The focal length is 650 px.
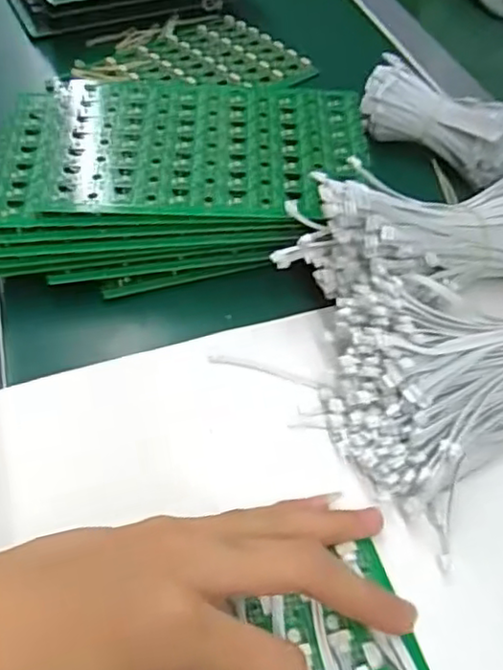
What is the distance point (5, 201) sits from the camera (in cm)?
34.9

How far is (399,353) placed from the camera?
0.923 ft

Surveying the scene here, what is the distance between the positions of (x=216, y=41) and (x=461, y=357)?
0.374 metres

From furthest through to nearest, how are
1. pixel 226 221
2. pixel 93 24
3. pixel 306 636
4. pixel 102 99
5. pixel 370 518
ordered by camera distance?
1. pixel 93 24
2. pixel 102 99
3. pixel 226 221
4. pixel 370 518
5. pixel 306 636

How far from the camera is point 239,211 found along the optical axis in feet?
1.119

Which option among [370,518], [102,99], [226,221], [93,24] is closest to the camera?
[370,518]

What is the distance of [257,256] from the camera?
0.360 metres

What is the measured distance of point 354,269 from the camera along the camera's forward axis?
32.7cm

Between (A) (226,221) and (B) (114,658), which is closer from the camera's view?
(B) (114,658)

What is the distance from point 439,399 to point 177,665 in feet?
0.492

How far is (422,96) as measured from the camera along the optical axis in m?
0.423

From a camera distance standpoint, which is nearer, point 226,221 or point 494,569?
point 494,569

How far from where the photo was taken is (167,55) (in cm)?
52.2

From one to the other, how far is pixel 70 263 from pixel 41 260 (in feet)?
0.049

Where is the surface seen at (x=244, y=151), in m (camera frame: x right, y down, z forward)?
(-0.004, -0.106, 0.371)

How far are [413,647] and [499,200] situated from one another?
0.753 feet

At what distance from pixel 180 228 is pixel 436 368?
152mm

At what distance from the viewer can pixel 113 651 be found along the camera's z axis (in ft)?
0.653

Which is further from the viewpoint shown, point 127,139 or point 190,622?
point 127,139

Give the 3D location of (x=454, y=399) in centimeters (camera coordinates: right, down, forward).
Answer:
(8.8, 2.8, 28.3)

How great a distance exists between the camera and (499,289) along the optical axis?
36.8 centimetres

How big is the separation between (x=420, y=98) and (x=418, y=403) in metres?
0.239

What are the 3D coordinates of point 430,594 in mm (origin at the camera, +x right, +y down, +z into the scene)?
(73, 106, 268)
